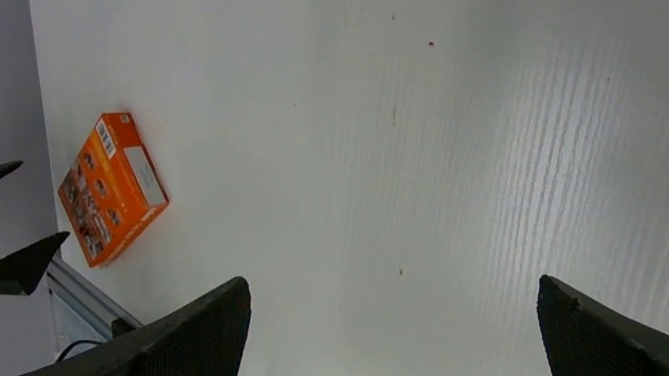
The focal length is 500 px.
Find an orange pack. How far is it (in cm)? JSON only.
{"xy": [112, 194], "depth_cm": 48.0}
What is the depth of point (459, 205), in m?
0.281
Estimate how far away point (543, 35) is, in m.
0.233
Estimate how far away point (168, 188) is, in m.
0.463
